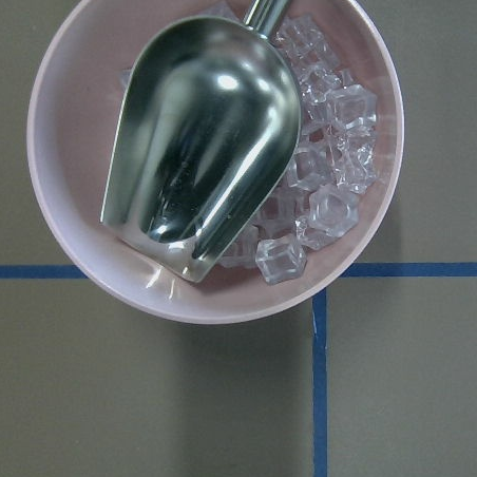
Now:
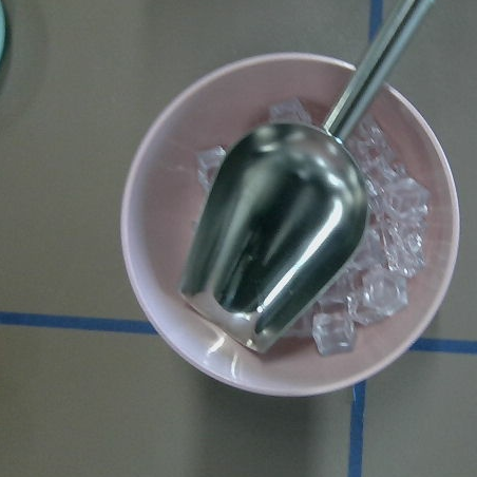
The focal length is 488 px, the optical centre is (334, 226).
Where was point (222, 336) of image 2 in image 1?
[158, 269]
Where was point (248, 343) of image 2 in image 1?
[184, 273]
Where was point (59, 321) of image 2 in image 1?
out of view
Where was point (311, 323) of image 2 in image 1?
[256, 250]
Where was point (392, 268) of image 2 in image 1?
[339, 185]
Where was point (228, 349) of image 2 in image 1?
[165, 282]
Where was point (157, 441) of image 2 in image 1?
[113, 388]
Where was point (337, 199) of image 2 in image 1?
[268, 107]
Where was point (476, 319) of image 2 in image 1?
[441, 240]
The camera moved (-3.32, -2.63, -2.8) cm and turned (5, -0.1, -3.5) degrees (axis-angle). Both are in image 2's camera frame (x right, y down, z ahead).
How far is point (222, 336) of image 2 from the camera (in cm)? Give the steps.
In image 1: (158, 269)
Lens distortion: small
With the camera's turn undone = (158, 269) rotated by (-5, 0.1, 3.5) degrees = (153, 301)
Shift in x = 153 - 222 = -69 px
Pixels from centre = 153 - 334 = -181 px
Depth = (focal length * move right - pixels from centre * move ahead) / shift = (488 * (-3.32) - (-181) * (-2.8)) / (-69) = (-1620.16 - 506.8) / (-69) = -2126.96 / (-69) = 30.8 cm
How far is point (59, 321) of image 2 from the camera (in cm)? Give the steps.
In image 1: out of view, so can't triangulate
Estimated depth ~ 38.8 cm
